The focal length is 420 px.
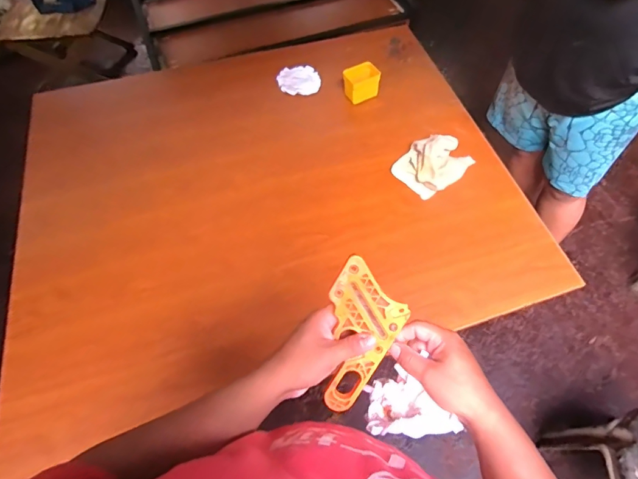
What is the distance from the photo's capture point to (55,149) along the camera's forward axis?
1.334 metres

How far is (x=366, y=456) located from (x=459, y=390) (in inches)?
4.93

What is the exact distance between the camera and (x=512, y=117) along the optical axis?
1.222 metres

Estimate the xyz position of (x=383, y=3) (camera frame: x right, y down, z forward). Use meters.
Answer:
(0.318, -1.149, 1.949)

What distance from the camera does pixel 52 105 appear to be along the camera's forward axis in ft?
4.641

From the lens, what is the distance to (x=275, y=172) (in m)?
1.252

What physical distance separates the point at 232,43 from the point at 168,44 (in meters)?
0.270

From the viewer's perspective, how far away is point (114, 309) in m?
1.037

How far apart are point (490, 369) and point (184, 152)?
48.46 inches

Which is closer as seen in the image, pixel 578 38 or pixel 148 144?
pixel 578 38

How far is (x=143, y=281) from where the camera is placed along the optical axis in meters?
1.070

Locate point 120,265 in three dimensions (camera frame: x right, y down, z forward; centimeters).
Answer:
(-48.1, 6.0, 108.8)

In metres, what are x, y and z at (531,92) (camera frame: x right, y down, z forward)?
(0.599, -0.413, 1.097)

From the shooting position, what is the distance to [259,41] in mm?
1923

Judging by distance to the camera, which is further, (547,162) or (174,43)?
(174,43)

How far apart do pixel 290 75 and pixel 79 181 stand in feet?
2.404

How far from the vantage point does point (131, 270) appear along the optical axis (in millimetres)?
1079

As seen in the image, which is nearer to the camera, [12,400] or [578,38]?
[578,38]

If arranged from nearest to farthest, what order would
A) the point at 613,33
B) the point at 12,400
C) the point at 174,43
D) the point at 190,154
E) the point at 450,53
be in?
the point at 613,33 < the point at 12,400 < the point at 190,154 < the point at 174,43 < the point at 450,53

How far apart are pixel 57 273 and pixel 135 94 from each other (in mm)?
693

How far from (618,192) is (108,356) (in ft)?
6.593

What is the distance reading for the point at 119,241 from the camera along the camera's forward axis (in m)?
1.124

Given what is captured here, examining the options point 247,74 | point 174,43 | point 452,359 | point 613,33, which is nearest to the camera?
point 452,359
